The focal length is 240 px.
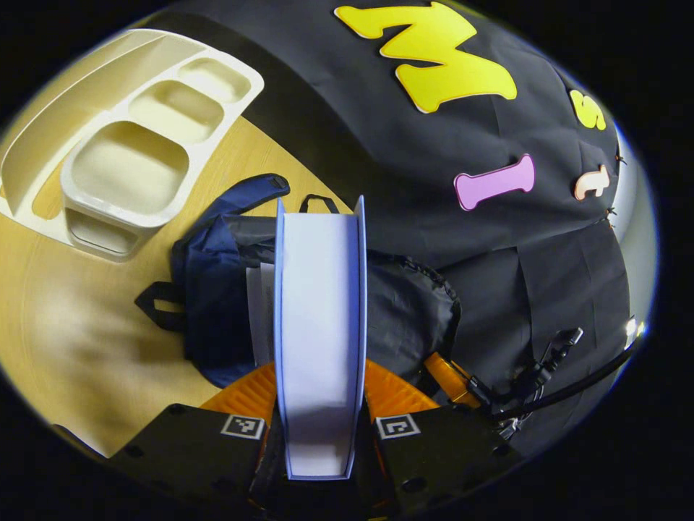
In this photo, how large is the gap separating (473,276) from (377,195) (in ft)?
1.642

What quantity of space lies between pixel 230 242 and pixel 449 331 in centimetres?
32.0

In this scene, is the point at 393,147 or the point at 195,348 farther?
the point at 393,147

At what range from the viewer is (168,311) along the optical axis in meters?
0.194

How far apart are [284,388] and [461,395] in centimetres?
24.7

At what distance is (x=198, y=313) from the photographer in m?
0.219

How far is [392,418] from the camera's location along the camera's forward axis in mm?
67

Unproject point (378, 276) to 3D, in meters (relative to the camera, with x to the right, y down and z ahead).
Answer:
(0.040, 0.023, 0.285)

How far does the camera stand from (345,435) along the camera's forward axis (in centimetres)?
8.8

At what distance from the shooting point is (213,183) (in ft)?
0.991

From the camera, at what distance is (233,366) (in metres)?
0.247

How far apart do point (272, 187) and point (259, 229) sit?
15.4 centimetres

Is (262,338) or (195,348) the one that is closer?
(195,348)

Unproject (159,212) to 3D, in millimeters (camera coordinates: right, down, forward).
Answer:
(-127, -39, 115)

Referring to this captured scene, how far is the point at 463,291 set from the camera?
2.579 ft

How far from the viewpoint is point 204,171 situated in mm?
287

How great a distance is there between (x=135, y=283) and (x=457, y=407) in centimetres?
30.0

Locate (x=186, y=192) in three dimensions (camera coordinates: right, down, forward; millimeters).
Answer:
(-116, -58, 131)

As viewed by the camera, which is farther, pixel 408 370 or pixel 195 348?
pixel 408 370

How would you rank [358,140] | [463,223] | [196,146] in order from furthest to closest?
[463,223] → [358,140] → [196,146]

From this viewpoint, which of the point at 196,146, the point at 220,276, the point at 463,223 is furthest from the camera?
the point at 463,223

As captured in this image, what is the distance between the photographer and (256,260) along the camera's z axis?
317mm

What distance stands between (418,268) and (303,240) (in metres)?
0.214
